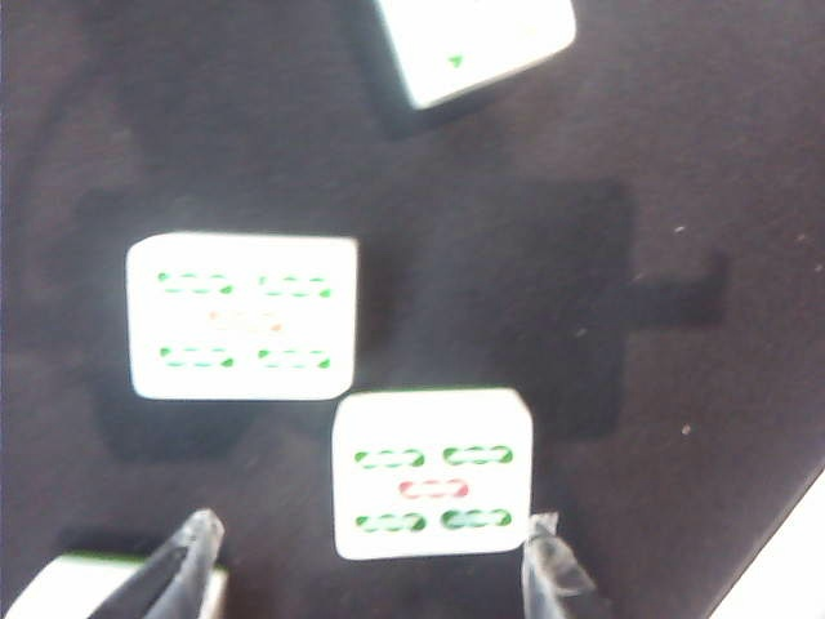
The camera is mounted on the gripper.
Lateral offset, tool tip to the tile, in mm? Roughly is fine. 11 mm to the right
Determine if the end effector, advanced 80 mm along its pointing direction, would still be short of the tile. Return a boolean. False
